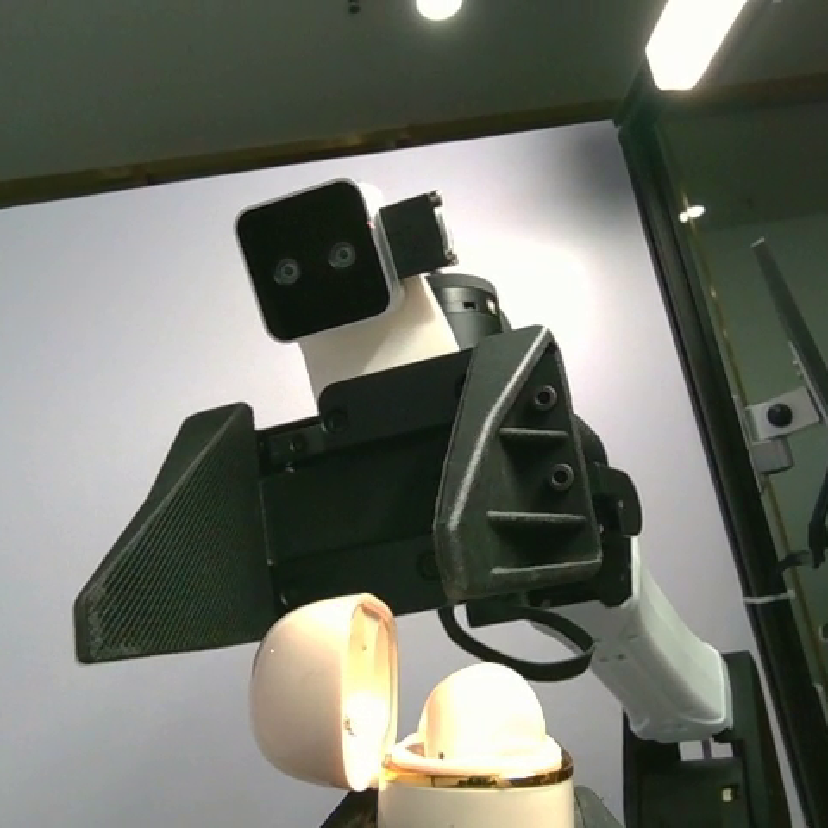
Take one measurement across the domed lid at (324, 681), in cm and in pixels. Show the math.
Actual size ≈ 2.5 cm
Opposite edges: (324, 601), (324, 784)
Apparent size = 784 - 601 = 183 px
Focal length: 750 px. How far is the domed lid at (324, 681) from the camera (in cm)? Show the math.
Depth = focal length × actual size / apparent size = 750 × 2.5 / 183 = 10.2 cm
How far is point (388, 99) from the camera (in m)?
2.619
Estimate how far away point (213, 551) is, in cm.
18.1
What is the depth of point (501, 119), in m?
2.904
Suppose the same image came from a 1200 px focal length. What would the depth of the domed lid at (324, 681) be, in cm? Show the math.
Depth = focal length × actual size / apparent size = 1200 × 2.5 / 183 = 16.4 cm
